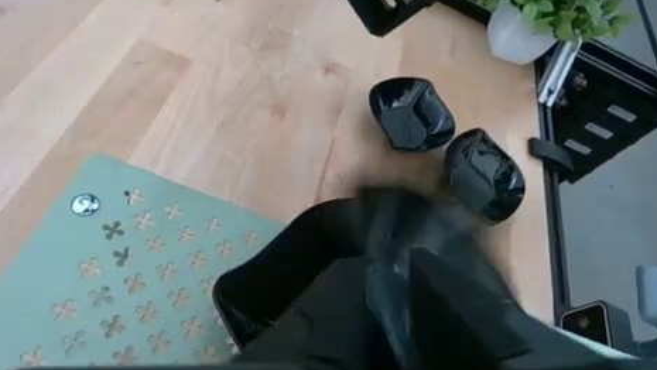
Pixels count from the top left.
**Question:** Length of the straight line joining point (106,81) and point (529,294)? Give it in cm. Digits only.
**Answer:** 39.7

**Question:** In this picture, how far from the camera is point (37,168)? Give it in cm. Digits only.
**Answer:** 31.1

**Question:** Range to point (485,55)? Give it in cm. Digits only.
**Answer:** 57.9

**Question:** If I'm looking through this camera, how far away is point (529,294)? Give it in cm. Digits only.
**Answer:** 39.7

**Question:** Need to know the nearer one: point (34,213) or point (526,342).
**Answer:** point (526,342)

